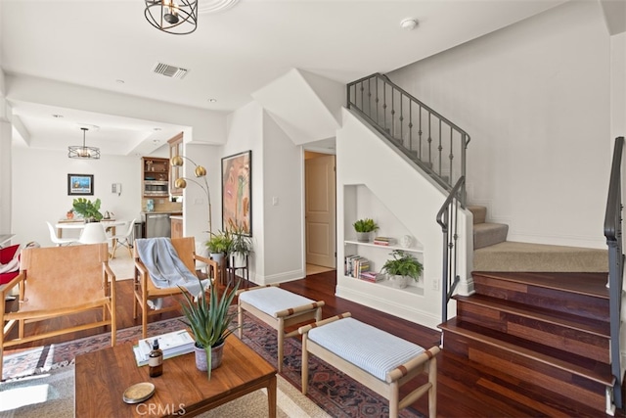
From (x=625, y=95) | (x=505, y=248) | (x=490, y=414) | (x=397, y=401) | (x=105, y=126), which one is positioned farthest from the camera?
(x=105, y=126)

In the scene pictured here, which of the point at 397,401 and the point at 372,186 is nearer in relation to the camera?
the point at 397,401

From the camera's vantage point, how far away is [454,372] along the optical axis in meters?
2.28

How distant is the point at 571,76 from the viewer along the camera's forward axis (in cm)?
308

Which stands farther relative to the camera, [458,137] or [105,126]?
[105,126]

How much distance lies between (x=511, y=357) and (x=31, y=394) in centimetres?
326

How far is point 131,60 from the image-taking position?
3.38 metres

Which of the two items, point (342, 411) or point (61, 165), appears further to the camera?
point (61, 165)

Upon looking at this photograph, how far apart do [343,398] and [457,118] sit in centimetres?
344

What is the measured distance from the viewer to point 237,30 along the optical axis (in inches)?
111

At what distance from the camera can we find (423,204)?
10.5ft

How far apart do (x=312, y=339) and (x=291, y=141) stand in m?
3.52

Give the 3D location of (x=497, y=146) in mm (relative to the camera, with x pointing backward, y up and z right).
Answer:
(-3580, 727, 2141)

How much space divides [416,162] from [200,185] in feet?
12.6

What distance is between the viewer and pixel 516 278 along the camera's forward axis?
8.65 feet

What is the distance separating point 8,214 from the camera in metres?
4.03

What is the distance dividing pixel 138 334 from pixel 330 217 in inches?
142

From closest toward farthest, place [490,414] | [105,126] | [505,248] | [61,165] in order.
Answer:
[490,414] < [505,248] < [105,126] < [61,165]

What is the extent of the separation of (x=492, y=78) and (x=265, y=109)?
2.98m

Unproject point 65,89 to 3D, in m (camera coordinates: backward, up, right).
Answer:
(-3.99, 1.54, -3.21)

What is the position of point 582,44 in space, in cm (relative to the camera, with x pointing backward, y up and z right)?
(-302, 161, 264)

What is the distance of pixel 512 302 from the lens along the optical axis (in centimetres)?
257

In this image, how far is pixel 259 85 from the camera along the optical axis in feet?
13.7
